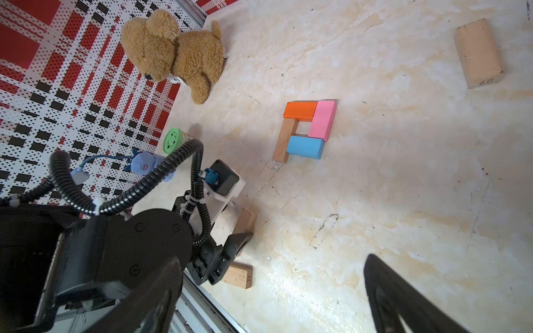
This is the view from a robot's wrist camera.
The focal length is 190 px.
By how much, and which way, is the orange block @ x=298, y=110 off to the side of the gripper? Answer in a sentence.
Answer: The left-right offset of the orange block @ x=298, y=110 with respect to the end effector is 51 mm right.
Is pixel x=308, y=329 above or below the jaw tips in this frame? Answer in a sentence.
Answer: In the frame, pixel x=308, y=329 is below the jaw tips.
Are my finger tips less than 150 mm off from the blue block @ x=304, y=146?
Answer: nope
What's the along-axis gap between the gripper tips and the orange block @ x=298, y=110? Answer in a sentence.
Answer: The forward offset of the orange block @ x=298, y=110 from the gripper's fingertips along the approach axis is 270 mm.
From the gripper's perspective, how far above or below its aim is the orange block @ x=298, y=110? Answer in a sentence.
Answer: In the tool frame, the up-or-down offset from the tool line to the orange block @ x=298, y=110 is 19 mm up.
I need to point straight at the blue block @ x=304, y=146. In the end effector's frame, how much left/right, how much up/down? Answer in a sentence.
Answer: In the end effector's frame, pointing the fingers straight at the blue block @ x=304, y=146 calls for a shift of 57 mm right and 24 mm down.
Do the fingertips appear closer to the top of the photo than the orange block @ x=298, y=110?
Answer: Nope.
